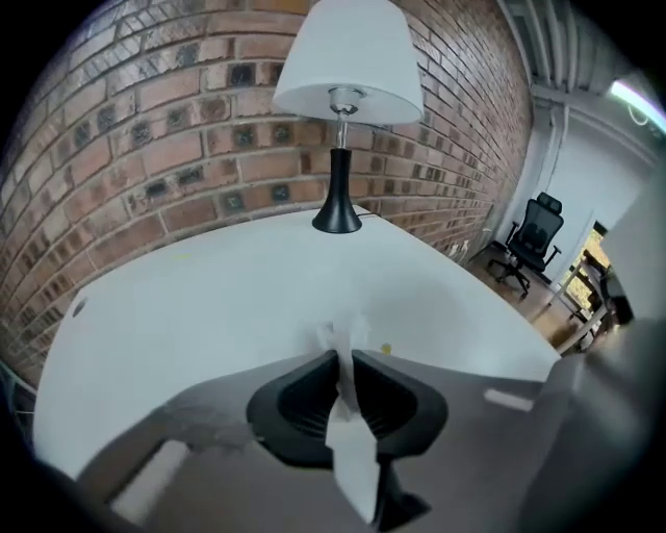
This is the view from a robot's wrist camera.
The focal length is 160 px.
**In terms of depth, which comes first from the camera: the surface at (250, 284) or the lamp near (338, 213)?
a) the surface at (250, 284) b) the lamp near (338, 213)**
a) the surface at (250, 284)

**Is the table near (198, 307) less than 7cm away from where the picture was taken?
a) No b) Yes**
a) No

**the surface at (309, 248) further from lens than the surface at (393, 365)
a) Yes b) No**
a) Yes

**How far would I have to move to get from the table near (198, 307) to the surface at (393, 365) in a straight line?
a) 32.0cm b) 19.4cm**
b) 19.4cm

